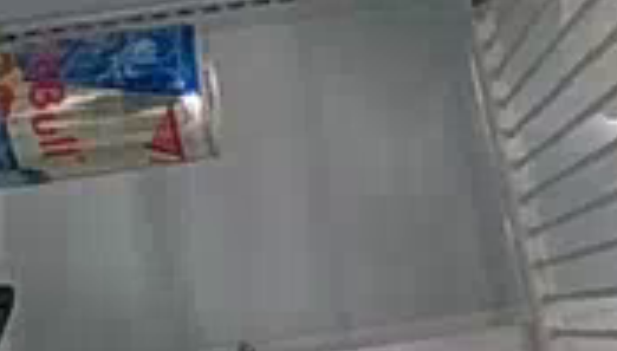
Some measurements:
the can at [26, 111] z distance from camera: 0.262 m
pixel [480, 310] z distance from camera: 0.432 m
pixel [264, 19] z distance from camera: 0.442 m
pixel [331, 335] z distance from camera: 0.429 m
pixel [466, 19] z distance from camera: 0.450 m
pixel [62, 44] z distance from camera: 0.273 m
